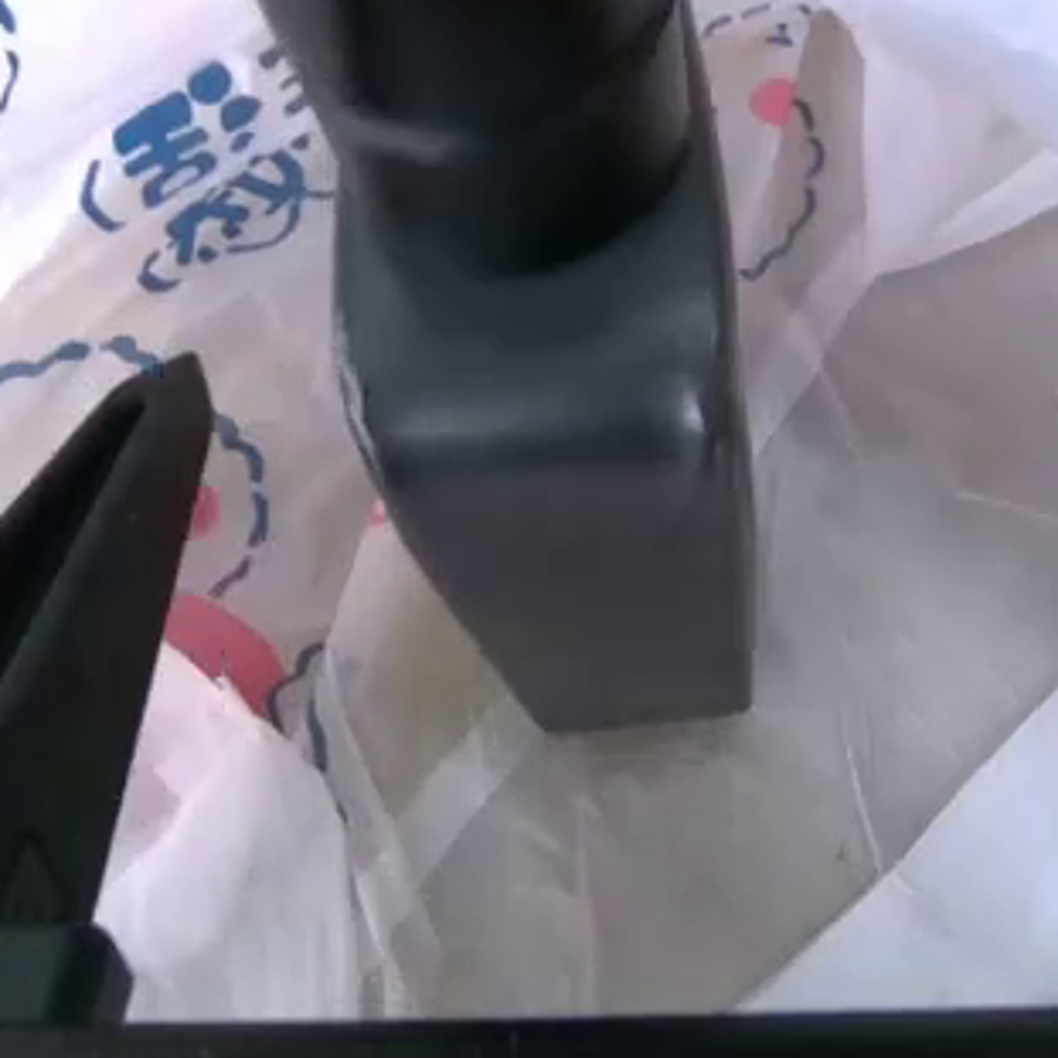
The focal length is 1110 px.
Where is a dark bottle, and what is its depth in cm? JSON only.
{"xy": [515, 141], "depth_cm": 7.7}
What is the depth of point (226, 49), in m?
0.205
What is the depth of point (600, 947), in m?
0.154
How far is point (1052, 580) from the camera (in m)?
0.170
